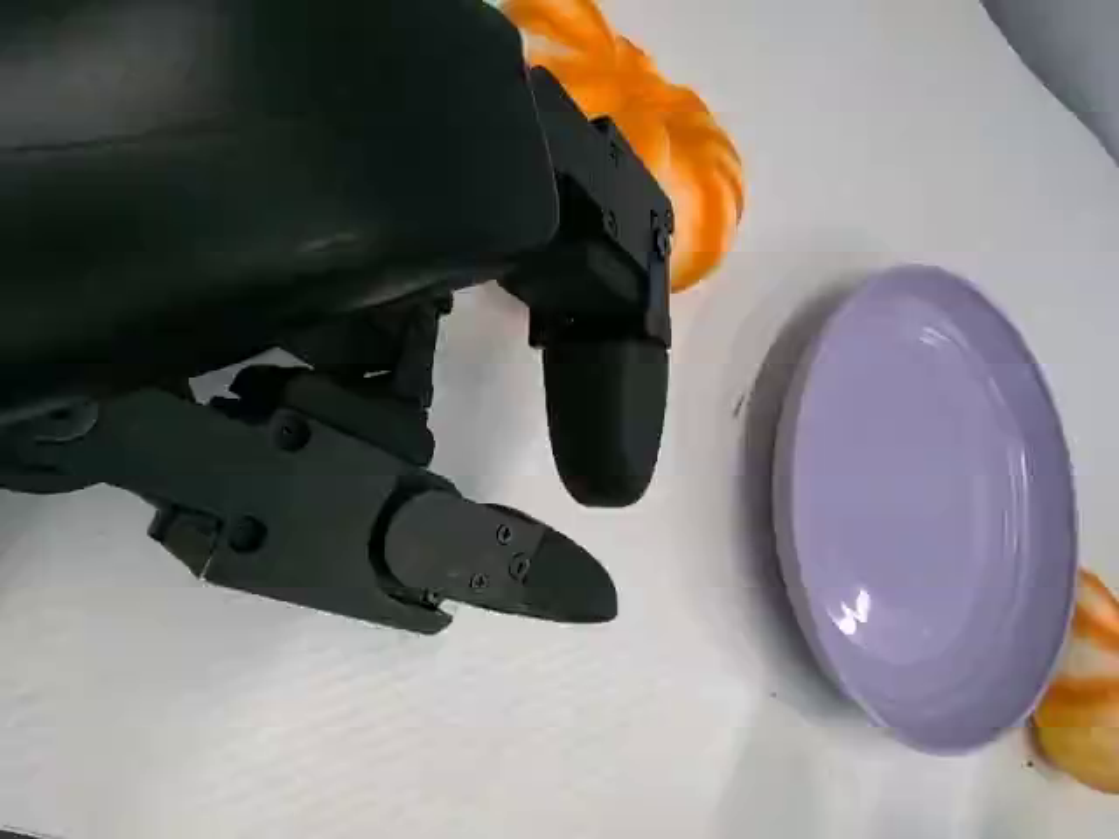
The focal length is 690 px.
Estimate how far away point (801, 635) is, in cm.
26.4
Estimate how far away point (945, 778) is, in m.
0.300
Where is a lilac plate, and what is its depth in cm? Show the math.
Position in the image: (927, 502)
Opposite edges: (925, 268), (925, 750)
Size in the image = 750 − 268 = 482 px
Physical size ≈ 19.4 cm
Distance from the camera = focal length × physical size ÷ size in the image = 690 × 19.4 ÷ 482 = 27.8 cm
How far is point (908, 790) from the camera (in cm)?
28.8
